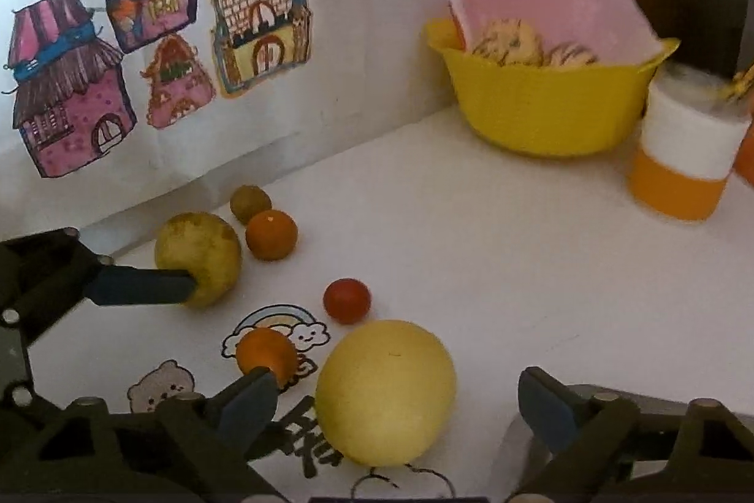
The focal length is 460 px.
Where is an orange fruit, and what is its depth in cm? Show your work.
Position in the image: (271, 232)
Endpoints: (271, 210), (271, 261)
Apparent span = 261 - 210 = 51 px
Physical span ≈ 3.2 cm
Distance = focal length · physical span / apparent span = 460 · 3.2 / 51 = 28.9 cm
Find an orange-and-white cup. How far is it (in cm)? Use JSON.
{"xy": [691, 141], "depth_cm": 26.4}
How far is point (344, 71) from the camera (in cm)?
35.5
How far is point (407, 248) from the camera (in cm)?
29.3
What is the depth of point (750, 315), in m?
0.236
